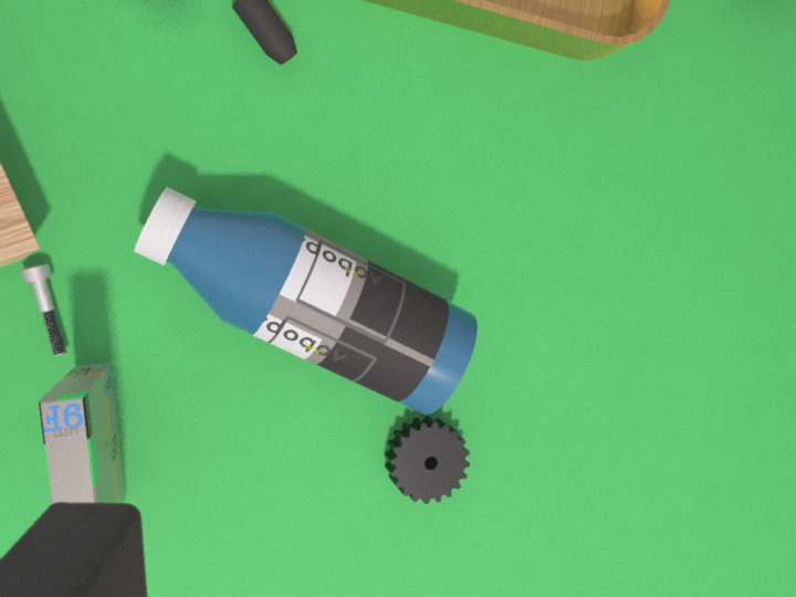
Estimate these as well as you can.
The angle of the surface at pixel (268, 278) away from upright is 88°.
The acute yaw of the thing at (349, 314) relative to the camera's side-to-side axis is 27°.
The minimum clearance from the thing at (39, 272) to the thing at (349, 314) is 0.040 meters.
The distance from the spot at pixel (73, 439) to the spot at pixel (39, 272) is 0.091 meters.
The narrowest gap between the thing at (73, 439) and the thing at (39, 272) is 0.007 meters.
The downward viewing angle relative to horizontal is 75°.
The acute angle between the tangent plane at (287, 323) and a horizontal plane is 32°.
